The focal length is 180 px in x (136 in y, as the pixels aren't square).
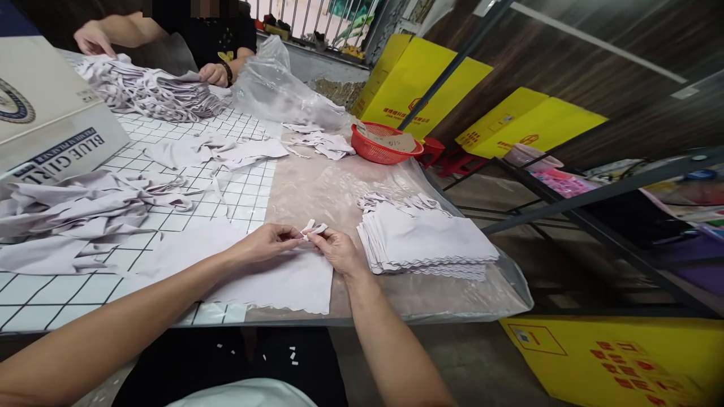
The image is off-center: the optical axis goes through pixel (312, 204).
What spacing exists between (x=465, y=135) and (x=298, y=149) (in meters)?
2.348

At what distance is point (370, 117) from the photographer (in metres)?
1.483

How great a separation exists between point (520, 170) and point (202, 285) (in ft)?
6.103

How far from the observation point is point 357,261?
0.969 ft

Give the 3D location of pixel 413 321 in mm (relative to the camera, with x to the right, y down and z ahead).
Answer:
(186, 288, 333)

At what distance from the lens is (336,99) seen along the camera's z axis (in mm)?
1727

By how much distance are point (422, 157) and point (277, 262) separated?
98.30 inches

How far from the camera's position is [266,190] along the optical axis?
0.463 metres

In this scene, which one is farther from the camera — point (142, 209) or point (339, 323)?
point (142, 209)

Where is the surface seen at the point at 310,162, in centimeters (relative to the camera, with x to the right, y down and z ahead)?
(-1.0, -18.3, 59.2)

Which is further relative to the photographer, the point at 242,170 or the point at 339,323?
the point at 242,170

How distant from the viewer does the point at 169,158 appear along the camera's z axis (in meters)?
0.451

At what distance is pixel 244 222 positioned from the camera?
380mm

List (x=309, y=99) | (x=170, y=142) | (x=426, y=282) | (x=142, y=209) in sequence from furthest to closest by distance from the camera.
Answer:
(x=309, y=99) > (x=170, y=142) > (x=426, y=282) > (x=142, y=209)

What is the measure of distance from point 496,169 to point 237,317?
6.870 ft

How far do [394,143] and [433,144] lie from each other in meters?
1.699

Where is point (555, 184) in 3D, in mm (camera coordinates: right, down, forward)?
(1451, -155, 1078)

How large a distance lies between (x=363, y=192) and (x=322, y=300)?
387 mm

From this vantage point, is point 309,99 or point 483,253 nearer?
point 483,253

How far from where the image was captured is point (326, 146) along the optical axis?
0.665 meters

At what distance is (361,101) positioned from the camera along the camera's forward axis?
157.5 cm

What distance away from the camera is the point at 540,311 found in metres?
1.073

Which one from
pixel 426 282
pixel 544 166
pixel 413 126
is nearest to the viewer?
pixel 426 282
